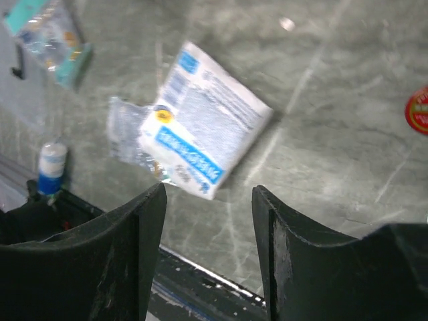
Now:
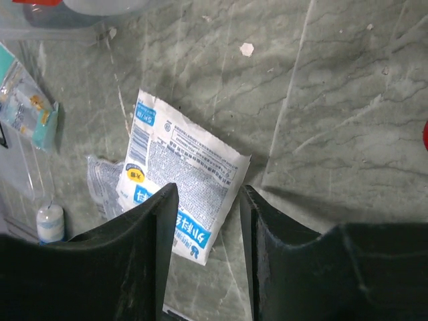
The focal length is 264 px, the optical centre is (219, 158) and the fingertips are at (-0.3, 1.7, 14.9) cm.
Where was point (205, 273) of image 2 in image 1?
[204, 212]
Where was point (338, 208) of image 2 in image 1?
[332, 160]
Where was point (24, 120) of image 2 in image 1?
[52, 53]
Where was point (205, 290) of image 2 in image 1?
[201, 228]
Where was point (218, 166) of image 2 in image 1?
[245, 114]
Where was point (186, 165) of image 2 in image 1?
[215, 111]
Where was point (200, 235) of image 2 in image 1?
[214, 173]
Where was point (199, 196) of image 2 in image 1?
[221, 139]
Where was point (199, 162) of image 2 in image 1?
[228, 109]
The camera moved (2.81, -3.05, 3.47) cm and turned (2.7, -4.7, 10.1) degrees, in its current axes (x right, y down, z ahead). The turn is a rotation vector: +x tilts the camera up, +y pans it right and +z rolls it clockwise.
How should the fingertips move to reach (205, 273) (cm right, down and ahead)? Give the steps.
Match in image 1: (204, 212)
Lens distortion: small
Corrected for the turn = (204, 212) rotated by (-2.7, 4.7, -10.1) degrees = (236, 225)
Shift in y = 225 - 273 = -48 px
Pixels from centre = 225 - 158 = 67 px
Depth = (focal length × move down - pixels from centre × move ahead) / shift = (264 × (-3.05) - 67 × 3.47) / (-48) = (-805.2 - 232.49) / (-48) = -1037.69 / (-48) = 21.6 cm
Right of the camera = (x - centre x) × depth / focal length = (205 - 219) × 21.6 / 264 = -1.1 cm
Down from the camera = (y - centre y) × depth / focal length = (273 - 158) × 21.6 / 264 = 9.4 cm
Offset = (right, down, depth) - fingertips = (-1.1, 9.4, 21.6) - (-0.3, 1.7, 14.9) = (-0.8, 7.7, 6.7) cm
Between the fingers? no
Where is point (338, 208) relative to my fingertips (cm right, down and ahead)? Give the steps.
Match in image 1: (332, 160)
Lens distortion: small
Corrected for the turn = (332, 160) rotated by (-2.7, 4.7, -10.1) degrees = (358, 150)
Shift in y = 150 - 208 = -58 px
Pixels from centre = 150 - 158 = -8 px
Depth = (focal length × move down - pixels from centre × move ahead) / shift = (264 × (-3.05) - (-8) × 3.47) / (-58) = (-805.2 - (-27.76)) / (-58) = -777.44 / (-58) = 13.4 cm
Right of the camera = (x - centre x) × depth / focal length = (338 - 219) × 13.4 / 264 = 6.0 cm
Down from the camera = (y - centre y) × depth / focal length = (208 - 158) × 13.4 / 264 = 2.5 cm
Offset = (right, down, depth) - fingertips = (6.0, 2.5, 13.4) - (-0.3, 1.7, 14.9) = (6.3, 0.8, -1.5) cm
Between the fingers? no
